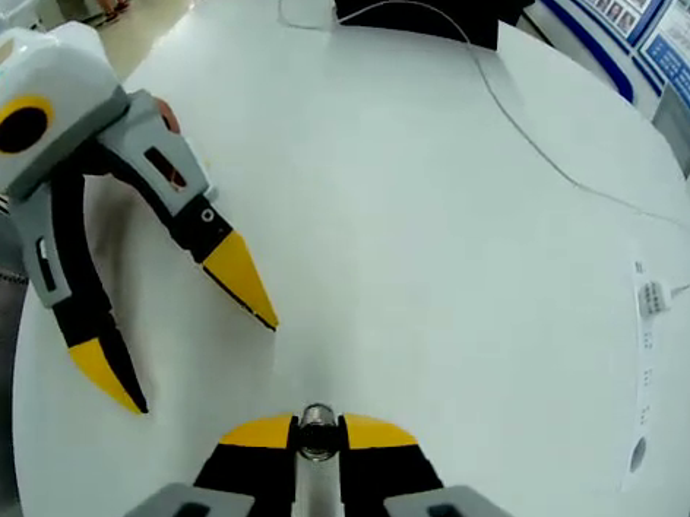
estimated depth of the spot at pixel column 401, row 225 (inches): 8
the spot at pixel column 313, row 282 depth (inches): 7
the spot at pixel column 439, row 387 depth (from camera) (inches): 7
distant one of the spot at pixel column 221, row 270, the spot at pixel column 493, row 291: spot at pixel column 493, row 291
